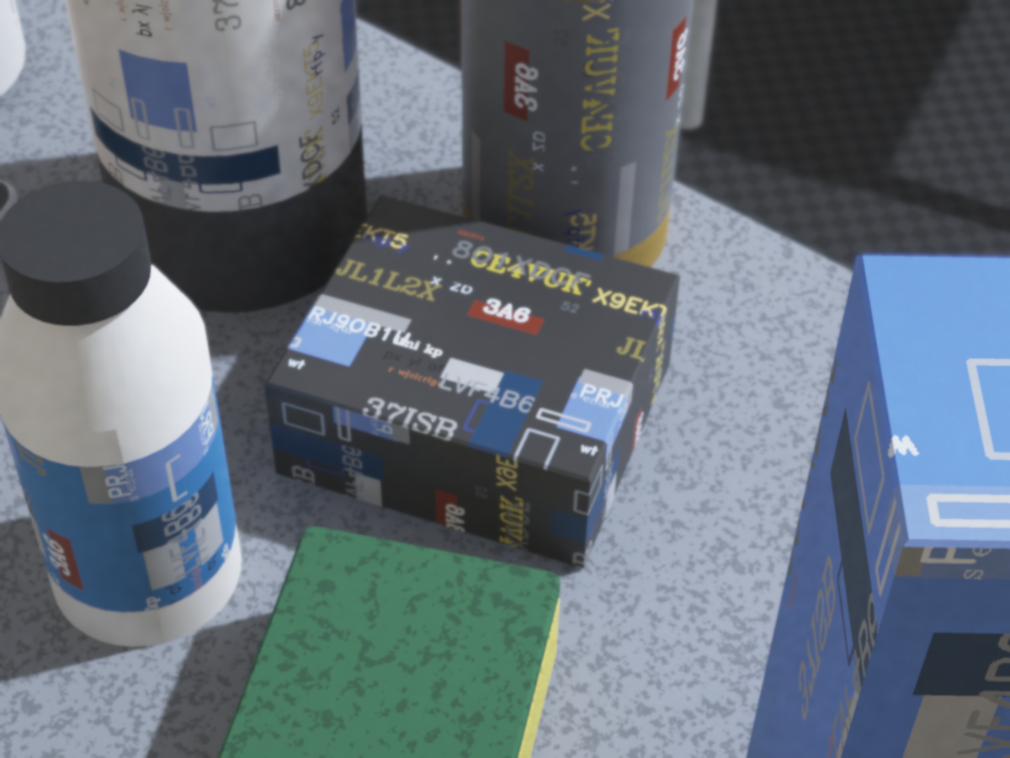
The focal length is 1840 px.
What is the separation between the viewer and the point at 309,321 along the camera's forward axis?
0.48m

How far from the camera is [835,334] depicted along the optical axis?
527 mm

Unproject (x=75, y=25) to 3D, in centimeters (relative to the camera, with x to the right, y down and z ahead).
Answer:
(-11.1, -9.1, 47.5)

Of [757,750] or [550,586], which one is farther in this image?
[550,586]

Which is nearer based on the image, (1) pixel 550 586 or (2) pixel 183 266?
(1) pixel 550 586

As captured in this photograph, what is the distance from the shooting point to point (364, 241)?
496mm

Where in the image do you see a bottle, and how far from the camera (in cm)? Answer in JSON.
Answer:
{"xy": [113, 420], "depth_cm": 39.2}

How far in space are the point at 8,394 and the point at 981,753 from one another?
215 mm

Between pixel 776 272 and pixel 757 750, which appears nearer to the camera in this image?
pixel 757 750

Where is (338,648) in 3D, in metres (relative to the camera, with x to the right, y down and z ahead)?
(-0.038, 0.061, 0.417)

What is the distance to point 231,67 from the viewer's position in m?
0.46

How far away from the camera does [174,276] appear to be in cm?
52.2

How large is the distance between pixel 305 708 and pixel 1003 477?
190 mm

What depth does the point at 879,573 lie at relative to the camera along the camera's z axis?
0.28 metres

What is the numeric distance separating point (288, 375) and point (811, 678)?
17.9cm

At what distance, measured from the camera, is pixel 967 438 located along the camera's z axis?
273mm

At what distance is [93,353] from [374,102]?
226 mm

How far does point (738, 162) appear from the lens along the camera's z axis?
168.2 cm
